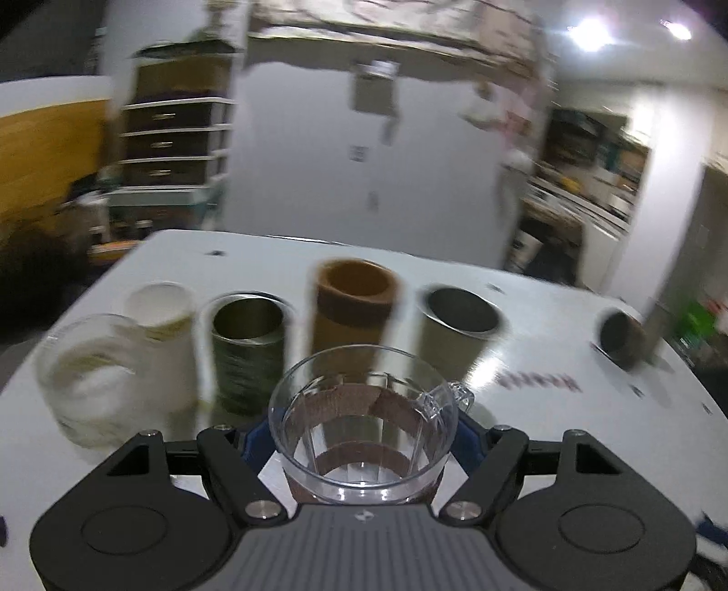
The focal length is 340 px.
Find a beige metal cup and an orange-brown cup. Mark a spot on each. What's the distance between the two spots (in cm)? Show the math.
Beige metal cup: at (460, 337), depth: about 25.0 cm
Orange-brown cup: at (355, 309), depth: about 23.2 cm
Difference in the image plane: about 8.1 cm
Depth difference = 25.0 - 23.2 = 1.8 cm
Distance = sqrt(difference in the image plane^2 + depth difference^2) = sqrt(8.1^2 + 1.8^2) = 8.3 cm
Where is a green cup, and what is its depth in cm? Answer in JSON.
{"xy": [248, 355], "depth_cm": 23.0}
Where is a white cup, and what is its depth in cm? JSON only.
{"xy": [164, 337], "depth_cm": 19.6}
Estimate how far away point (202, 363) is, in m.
0.301
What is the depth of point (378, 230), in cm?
118.1
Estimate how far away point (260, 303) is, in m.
0.274
